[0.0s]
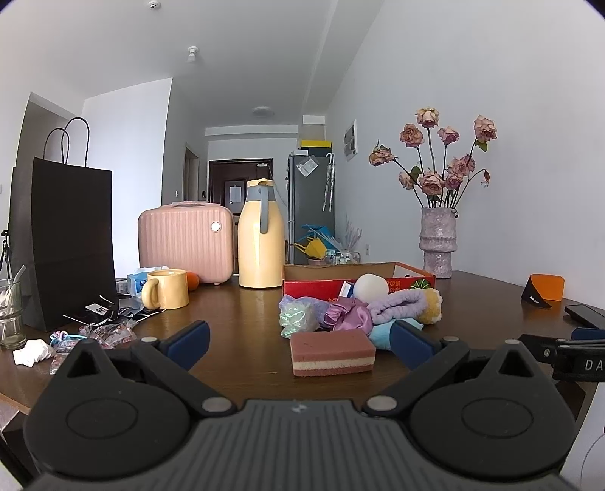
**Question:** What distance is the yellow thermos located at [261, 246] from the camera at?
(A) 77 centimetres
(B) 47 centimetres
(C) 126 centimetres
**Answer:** (A)

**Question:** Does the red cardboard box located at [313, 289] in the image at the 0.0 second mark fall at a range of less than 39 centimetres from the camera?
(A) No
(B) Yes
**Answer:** (A)

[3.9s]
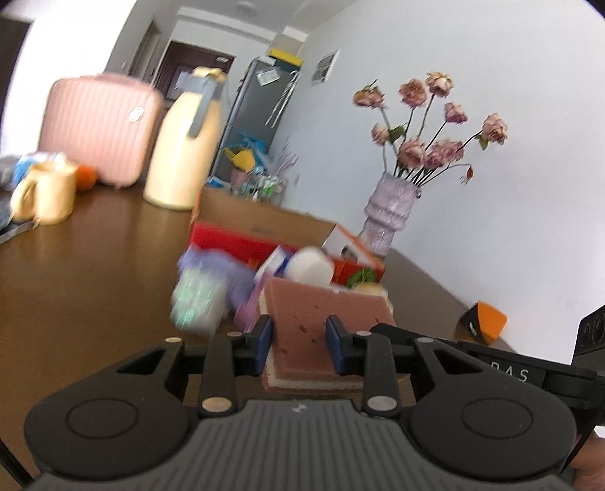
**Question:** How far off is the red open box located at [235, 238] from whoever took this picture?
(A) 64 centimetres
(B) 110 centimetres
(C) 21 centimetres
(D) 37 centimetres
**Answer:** (D)

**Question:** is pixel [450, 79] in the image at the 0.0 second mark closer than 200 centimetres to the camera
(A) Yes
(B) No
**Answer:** (A)

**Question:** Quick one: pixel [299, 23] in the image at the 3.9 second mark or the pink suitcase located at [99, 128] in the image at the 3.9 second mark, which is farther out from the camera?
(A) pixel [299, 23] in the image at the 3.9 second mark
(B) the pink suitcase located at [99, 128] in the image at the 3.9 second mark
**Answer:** (A)

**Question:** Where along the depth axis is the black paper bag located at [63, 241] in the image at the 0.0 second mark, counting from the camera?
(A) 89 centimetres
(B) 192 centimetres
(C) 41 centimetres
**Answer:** (C)

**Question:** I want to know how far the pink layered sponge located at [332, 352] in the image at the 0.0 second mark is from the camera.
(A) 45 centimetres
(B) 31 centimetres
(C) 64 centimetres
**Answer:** (B)

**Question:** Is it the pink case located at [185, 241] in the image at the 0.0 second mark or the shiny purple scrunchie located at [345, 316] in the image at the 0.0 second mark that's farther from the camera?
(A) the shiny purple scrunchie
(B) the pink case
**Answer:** (B)

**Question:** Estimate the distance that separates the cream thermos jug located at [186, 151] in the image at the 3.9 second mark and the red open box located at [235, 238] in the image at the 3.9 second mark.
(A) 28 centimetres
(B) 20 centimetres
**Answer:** (A)

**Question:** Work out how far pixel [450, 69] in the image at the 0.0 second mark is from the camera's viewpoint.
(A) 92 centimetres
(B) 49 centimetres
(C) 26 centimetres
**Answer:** (A)

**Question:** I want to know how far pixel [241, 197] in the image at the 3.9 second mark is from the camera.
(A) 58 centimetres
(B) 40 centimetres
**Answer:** (A)

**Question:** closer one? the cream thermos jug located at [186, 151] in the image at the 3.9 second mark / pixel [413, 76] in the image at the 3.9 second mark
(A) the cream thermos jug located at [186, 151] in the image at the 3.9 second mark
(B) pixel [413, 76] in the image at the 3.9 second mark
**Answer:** (A)

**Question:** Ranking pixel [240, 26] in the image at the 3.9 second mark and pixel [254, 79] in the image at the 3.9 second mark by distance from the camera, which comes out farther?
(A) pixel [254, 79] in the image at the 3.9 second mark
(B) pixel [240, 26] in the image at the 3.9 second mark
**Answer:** (B)

